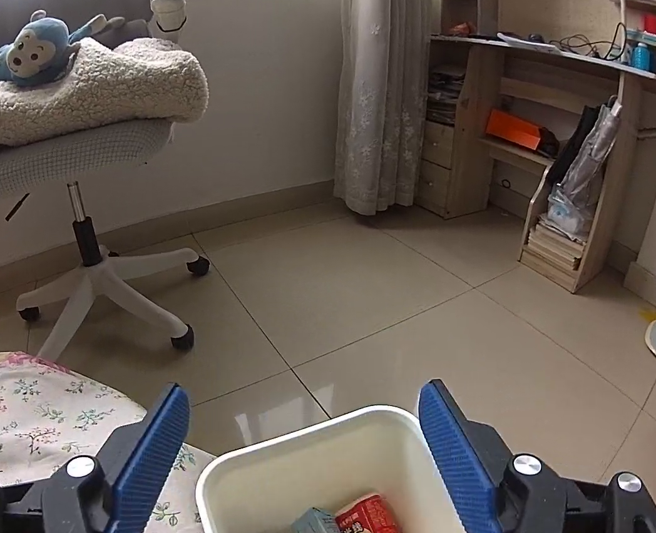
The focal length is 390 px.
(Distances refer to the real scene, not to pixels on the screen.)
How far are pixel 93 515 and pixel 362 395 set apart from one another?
2.333 feet

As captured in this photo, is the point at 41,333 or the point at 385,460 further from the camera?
the point at 41,333

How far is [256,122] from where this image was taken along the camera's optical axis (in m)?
1.305

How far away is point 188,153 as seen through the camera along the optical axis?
121.9cm

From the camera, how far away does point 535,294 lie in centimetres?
104.7

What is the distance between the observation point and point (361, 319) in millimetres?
934

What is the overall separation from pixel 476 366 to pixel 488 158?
1.019 metres

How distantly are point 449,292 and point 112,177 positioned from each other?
43.53 inches

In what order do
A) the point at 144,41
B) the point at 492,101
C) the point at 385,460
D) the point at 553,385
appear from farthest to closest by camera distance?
the point at 492,101
the point at 553,385
the point at 144,41
the point at 385,460

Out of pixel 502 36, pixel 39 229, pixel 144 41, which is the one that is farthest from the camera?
pixel 39 229

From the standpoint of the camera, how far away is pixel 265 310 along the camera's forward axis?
95.5 cm

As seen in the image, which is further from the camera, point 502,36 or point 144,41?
point 502,36

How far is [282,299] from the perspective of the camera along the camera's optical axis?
0.994 metres

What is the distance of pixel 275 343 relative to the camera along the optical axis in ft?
2.782

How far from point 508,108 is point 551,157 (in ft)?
1.079

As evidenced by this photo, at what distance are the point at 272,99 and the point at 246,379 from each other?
1.000 m

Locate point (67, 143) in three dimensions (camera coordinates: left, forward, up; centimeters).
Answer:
(40.2, 48.3, 20.1)

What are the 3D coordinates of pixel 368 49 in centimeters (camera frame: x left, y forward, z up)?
(-13.7, 109.3, 69.5)

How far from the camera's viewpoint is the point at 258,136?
1335 mm

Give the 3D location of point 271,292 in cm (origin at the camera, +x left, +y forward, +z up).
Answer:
(15.1, 102.4, -6.9)

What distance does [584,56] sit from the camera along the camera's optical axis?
0.778 m

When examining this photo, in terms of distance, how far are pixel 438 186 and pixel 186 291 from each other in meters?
1.009

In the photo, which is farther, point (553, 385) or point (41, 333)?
point (41, 333)
